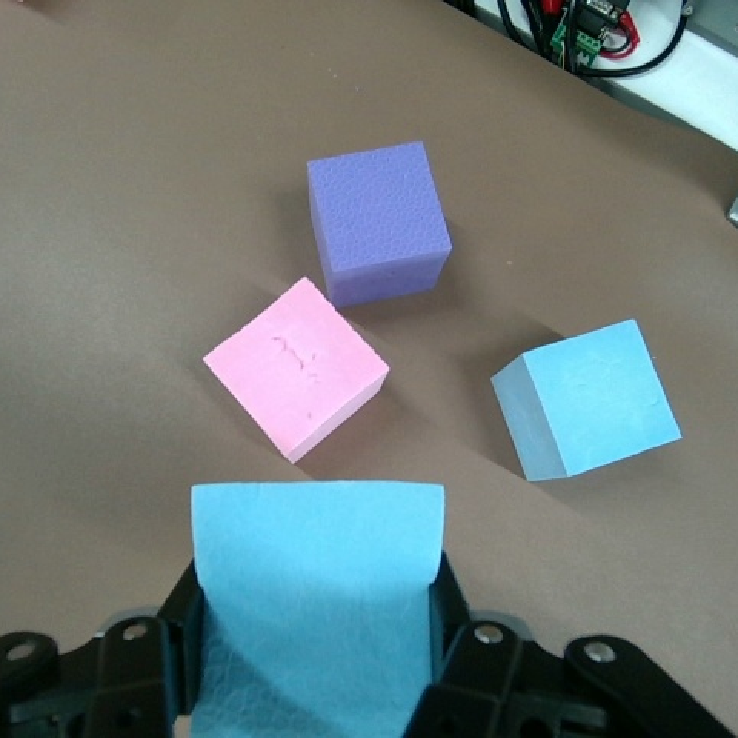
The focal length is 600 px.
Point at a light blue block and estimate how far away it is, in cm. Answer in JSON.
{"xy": [581, 398], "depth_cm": 27.8}
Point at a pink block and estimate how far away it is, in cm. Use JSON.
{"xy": [299, 368], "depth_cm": 27.4}
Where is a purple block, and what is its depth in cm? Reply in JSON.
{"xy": [380, 229], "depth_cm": 28.9}
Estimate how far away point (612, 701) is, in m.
0.095
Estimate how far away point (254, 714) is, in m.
0.135
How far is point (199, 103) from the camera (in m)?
0.366
